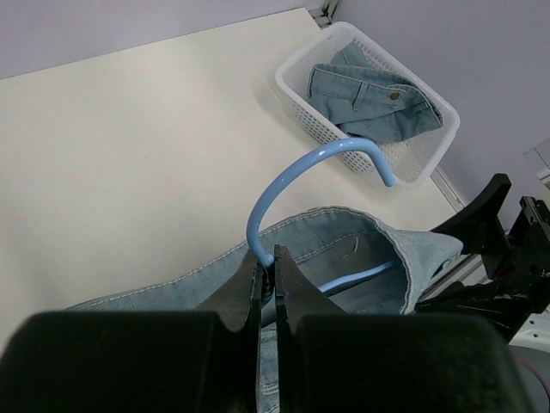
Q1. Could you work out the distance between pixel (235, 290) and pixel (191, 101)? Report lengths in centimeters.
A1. 66.1 centimeters.

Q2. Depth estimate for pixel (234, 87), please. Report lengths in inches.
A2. 28.5 inches.

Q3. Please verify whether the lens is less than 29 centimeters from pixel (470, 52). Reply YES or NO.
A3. NO.

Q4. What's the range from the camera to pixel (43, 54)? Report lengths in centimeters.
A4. 60.4 centimeters.

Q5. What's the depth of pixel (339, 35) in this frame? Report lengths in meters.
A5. 0.722 meters.

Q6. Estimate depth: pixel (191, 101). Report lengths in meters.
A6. 0.685 meters.

